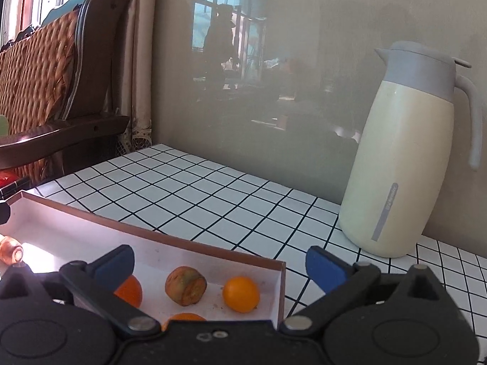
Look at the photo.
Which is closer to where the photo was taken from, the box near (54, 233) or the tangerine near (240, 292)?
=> The tangerine
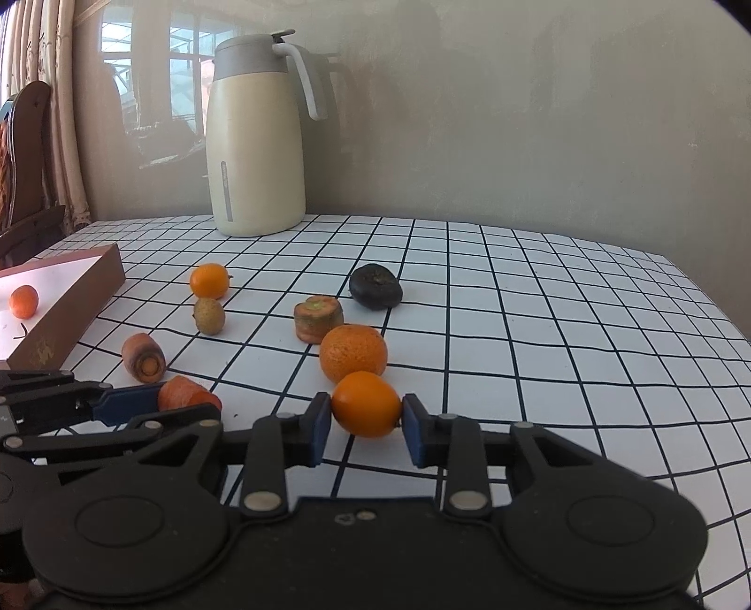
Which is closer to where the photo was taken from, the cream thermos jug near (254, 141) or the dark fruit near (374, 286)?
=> The dark fruit
